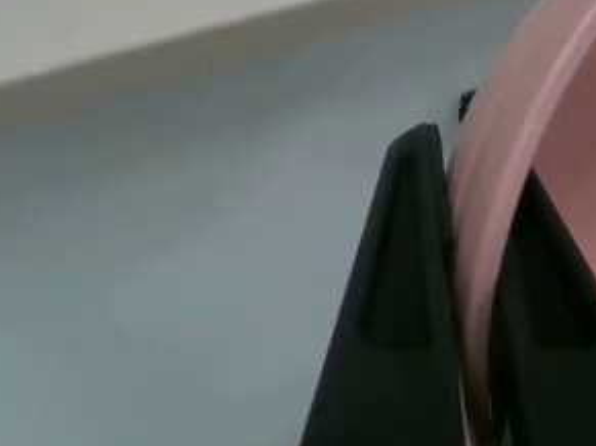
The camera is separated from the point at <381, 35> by 30 centimetres.
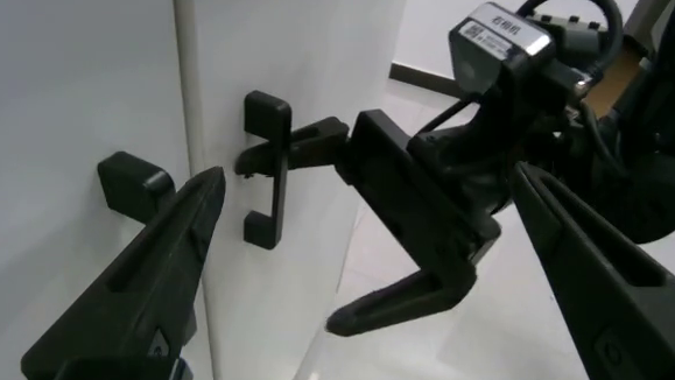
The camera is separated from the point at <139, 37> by 14 centimetres.
